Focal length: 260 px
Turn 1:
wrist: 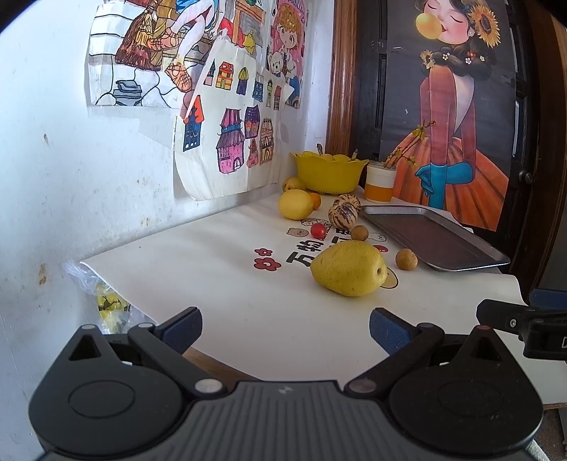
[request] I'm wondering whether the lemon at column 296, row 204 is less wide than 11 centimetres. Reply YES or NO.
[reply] YES
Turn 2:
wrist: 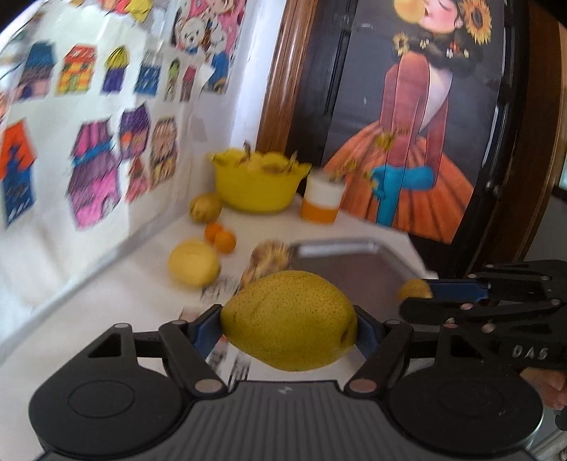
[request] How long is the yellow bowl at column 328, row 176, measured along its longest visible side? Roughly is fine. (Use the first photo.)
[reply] 17 centimetres, roughly.
